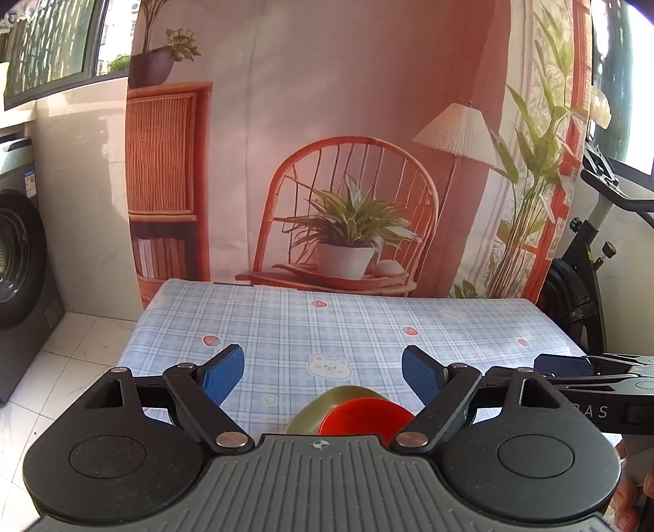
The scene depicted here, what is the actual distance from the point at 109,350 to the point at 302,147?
1082 millimetres

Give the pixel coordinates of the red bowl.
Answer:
(364,418)

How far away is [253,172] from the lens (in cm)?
61.8

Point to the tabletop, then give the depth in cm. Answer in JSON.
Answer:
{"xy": [348, 327], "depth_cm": 56.2}

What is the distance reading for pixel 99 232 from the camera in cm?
101.4

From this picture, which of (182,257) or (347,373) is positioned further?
(182,257)

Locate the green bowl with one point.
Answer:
[315, 415]

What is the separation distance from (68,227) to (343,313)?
4.047 ft

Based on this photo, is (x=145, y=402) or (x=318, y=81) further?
(x=318, y=81)

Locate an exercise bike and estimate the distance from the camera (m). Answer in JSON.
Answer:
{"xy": [581, 287], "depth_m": 0.755}

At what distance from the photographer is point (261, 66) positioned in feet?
1.638

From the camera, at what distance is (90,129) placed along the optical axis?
2.658 feet

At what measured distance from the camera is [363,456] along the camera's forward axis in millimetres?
55

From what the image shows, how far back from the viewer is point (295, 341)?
51.2 cm

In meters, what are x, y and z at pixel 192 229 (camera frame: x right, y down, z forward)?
(-0.301, -0.111, 0.668)

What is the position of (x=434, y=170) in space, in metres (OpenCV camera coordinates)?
(0.260, -0.243, 0.640)

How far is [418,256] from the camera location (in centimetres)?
76.7

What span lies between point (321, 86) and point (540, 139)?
588mm

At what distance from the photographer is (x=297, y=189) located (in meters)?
0.646

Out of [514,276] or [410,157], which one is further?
[514,276]

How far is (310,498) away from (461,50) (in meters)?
0.766
